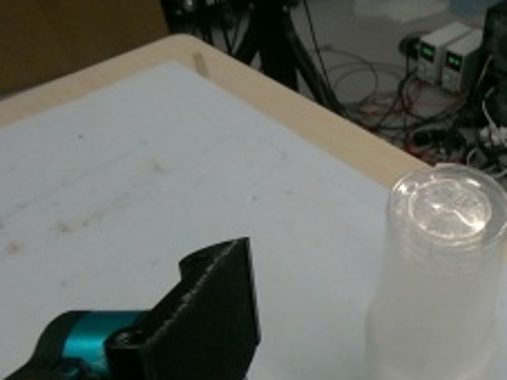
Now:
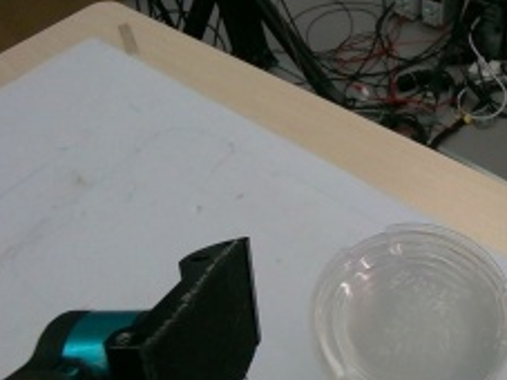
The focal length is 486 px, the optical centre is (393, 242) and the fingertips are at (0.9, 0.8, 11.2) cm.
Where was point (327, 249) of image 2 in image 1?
[358, 239]
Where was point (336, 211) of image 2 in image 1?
[366, 211]
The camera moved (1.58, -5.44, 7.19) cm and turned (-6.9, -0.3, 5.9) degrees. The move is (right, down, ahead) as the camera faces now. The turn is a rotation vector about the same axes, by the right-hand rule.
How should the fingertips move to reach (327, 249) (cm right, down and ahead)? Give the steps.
Match in image 1: (358, 239)
Lens distortion: small
With the camera's turn undone = (358, 239) rotated by (6.9, 0.3, -5.9) degrees = (357, 184)
Parallax in y = 184 − 249 = -65 px
Pixels from centre = 184 − 242 = -58 px
Depth = (focal length × move down − pixels from centre × move ahead) / parallax = (486 × (-5.44) − (-58) × 7.19) / (-65) = (-2643.84 − (-417.02)) / (-65) = -2226.82 / (-65) = 34.3 cm
Right of the camera = (x − centre x) × depth / focal length = (327 − 393) × 34.3 / 486 = -4.7 cm
Down from the camera = (y − centre y) × depth / focal length = (249 − 242) × 34.3 / 486 = 0.5 cm
From the fingertips = (right, down, depth) − fingertips = (-4.7, 0.5, 34.3) − (0.9, 0.8, 11.2) = (-5.6, -0.3, 23.1) cm
Between the fingers? no
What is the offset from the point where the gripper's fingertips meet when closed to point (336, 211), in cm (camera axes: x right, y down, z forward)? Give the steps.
Match in image 1: (366, 211)
Lens distortion: small
With the camera's turn undone = (366, 211) rotated by (6.9, 0.3, -5.9) degrees = (362, 154)
Parallax in y = 154 − 211 = -57 px
Pixels from centre = 154 − 242 = -88 px
Depth = (focal length × move down − pixels from centre × move ahead) / parallax = (486 × (-5.44) − (-88) × 7.19) / (-57) = (-2643.84 − (-632.72)) / (-57) = -2011.12 / (-57) = 35.3 cm
Right of the camera = (x − centre x) × depth / focal length = (336 − 393) × 35.3 / 486 = -4.1 cm
Down from the camera = (y − centre y) × depth / focal length = (211 − 242) × 35.3 / 486 = -2.3 cm
From the fingertips = (right, down, depth) − fingertips = (-4.1, -2.3, 35.3) − (0.9, 0.8, 11.2) = (-5.0, -3.1, 24.1) cm
Between the fingers? no
